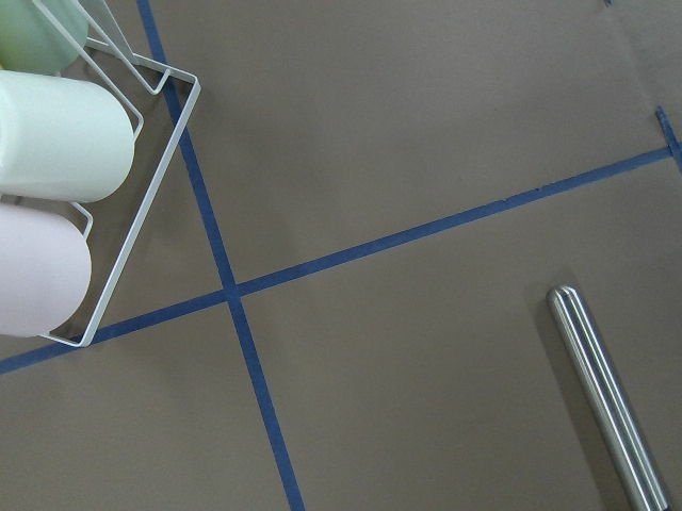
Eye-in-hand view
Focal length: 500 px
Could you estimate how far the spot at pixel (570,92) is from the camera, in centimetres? 43.4 centimetres
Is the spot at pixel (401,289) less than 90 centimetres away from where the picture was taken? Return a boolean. true
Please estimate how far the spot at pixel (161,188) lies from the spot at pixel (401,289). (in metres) 0.205 metres
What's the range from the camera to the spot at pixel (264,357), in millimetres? 375 millimetres
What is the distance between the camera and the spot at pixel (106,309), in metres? 0.372 metres
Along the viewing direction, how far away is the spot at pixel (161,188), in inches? 15.4 inches
